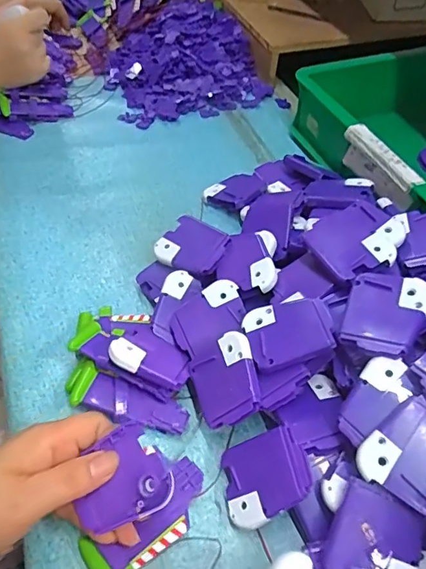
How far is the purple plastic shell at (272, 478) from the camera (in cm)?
31.5
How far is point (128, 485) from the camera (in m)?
0.286
